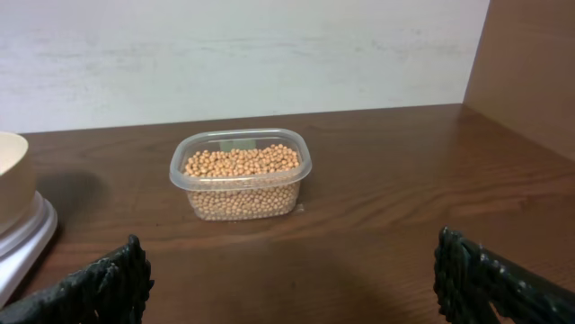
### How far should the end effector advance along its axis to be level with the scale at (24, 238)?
Estimated 15.6 centimeters.

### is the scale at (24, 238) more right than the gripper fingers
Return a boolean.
false

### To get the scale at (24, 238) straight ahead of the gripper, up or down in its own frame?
It's down in the gripper's frame.

